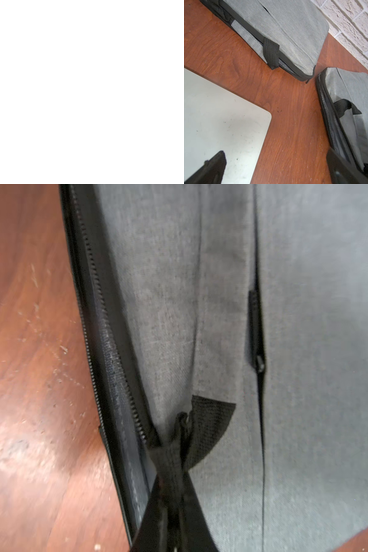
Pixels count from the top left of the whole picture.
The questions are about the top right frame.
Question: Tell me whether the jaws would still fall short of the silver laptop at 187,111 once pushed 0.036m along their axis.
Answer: Yes

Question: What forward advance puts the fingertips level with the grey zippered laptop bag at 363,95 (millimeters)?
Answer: Looks like 240mm.

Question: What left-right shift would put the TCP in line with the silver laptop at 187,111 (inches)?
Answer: It comes to 5.2in left.

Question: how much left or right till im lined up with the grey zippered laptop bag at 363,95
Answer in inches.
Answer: Around 11.2in right.

